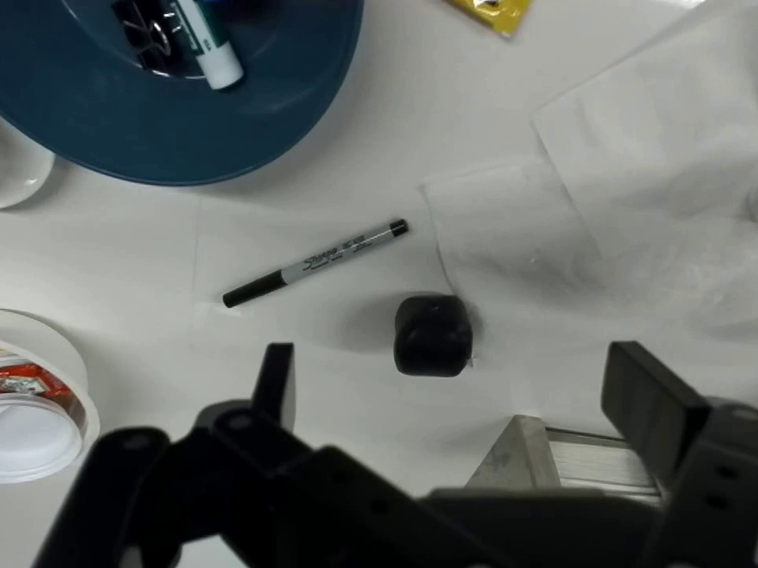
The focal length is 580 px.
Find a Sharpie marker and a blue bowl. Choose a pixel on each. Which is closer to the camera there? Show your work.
Sharpie marker: pixel (314, 264), depth ~ 38.1 cm
Blue bowl: pixel (95, 102), depth ~ 29.2 cm
Compare the depths: 29.2 < 38.1
Closer to the camera: blue bowl
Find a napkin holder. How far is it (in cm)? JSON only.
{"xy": [520, 462], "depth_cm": 44.9}
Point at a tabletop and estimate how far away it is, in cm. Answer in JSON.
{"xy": [136, 269], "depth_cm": 39.5}
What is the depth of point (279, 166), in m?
0.340
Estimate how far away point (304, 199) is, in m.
0.356
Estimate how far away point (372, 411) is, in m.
0.493
